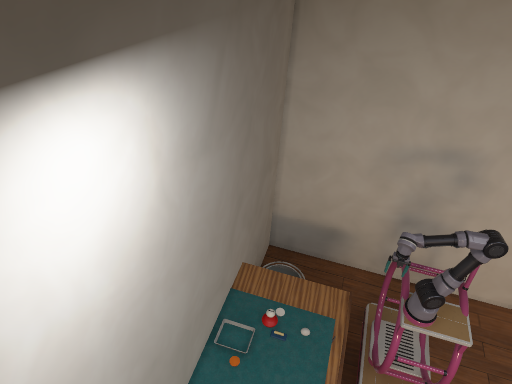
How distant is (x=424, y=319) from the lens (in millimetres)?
2079

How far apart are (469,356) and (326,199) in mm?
1715

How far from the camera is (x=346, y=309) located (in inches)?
97.33

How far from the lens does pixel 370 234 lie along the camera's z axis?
11.112 ft

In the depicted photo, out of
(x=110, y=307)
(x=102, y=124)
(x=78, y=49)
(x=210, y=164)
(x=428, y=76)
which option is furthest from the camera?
(x=428, y=76)

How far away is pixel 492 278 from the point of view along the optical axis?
3.27m

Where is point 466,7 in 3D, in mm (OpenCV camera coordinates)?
(1216, -1066, 2154)

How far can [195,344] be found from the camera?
6.597 ft

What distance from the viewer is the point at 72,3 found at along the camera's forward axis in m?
0.67

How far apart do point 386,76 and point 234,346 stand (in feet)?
6.56

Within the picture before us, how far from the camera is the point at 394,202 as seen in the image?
3.10 m

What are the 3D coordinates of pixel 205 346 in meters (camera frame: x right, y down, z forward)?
(-0.300, 0.918, 2.216)

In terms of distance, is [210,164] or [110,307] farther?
[210,164]

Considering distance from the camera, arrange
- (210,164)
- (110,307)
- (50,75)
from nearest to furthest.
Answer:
(50,75) < (110,307) < (210,164)

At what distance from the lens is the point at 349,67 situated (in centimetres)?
255.6

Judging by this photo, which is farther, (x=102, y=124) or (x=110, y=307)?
(x=110, y=307)

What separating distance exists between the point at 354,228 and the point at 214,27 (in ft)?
8.26

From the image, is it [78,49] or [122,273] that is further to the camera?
[122,273]

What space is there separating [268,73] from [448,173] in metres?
1.61

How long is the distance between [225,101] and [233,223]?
845 mm

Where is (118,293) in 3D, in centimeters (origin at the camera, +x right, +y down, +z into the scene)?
(-39.7, 29.3, 107.8)

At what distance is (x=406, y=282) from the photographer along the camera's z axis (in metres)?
2.31

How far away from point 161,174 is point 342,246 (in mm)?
2727
